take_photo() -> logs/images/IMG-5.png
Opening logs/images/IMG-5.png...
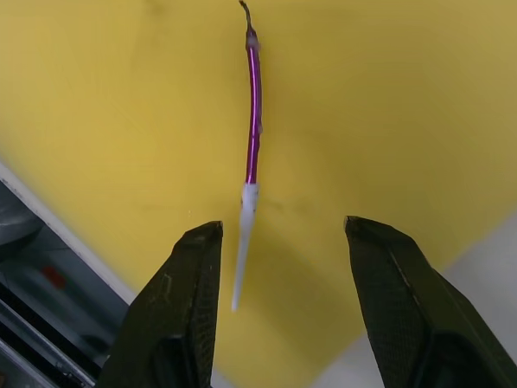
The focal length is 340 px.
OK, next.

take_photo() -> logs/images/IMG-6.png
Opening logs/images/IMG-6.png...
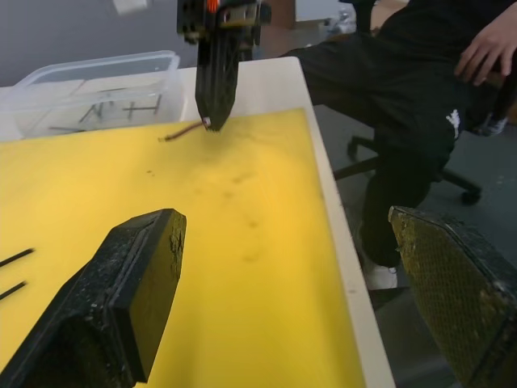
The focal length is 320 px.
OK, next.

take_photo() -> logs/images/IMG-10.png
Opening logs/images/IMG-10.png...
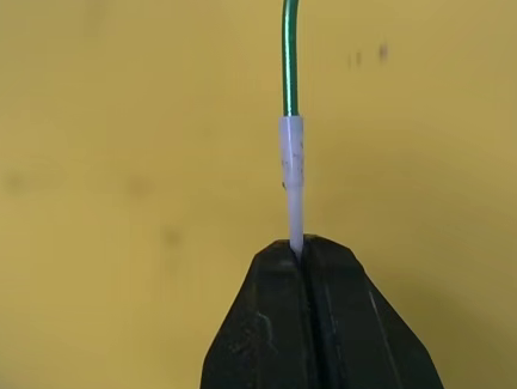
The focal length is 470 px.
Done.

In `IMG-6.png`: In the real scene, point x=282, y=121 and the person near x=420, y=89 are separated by 24.6 inches, point to point.
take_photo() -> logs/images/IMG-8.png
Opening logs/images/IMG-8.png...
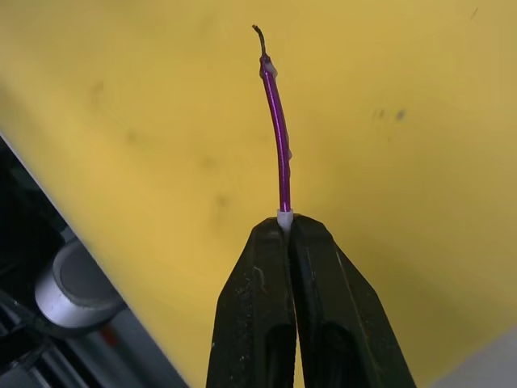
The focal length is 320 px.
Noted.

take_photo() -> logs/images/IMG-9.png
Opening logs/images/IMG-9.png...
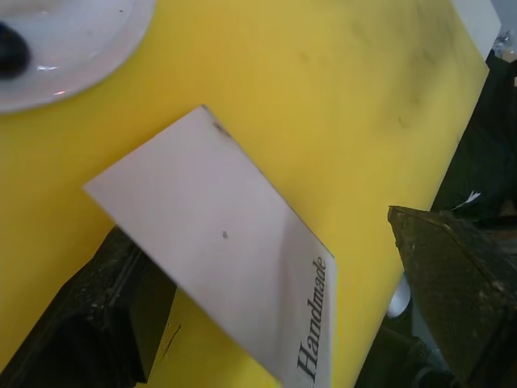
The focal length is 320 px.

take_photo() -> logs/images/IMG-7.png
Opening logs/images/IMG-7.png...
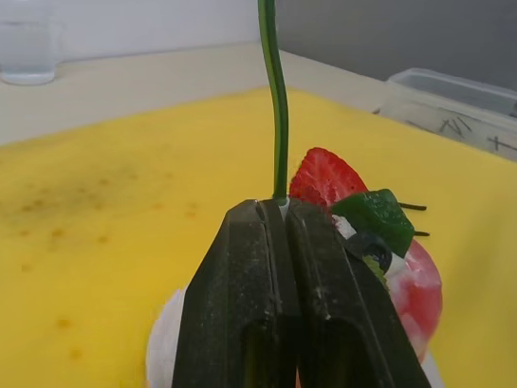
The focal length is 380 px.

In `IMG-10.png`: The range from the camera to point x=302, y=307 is 2.8 inches.
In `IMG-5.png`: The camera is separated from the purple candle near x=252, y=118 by 4.1 inches.
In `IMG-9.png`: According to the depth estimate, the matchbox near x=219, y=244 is 3.1 inches from the camera.
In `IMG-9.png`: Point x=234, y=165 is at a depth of 4.4 inches.
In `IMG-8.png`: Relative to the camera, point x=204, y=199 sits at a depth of 6.4 inches.
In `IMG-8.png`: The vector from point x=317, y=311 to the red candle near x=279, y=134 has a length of 2.0 inches.
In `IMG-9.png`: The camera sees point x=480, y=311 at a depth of 2.4 inches.
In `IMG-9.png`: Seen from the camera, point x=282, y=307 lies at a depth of 3.4 inches.
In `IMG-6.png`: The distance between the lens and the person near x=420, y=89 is 32.2 inches.
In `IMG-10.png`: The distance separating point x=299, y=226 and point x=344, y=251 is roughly 0.5 inches.
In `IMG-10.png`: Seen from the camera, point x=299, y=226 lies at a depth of 3.6 inches.
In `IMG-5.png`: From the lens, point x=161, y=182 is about 4.6 inches away.
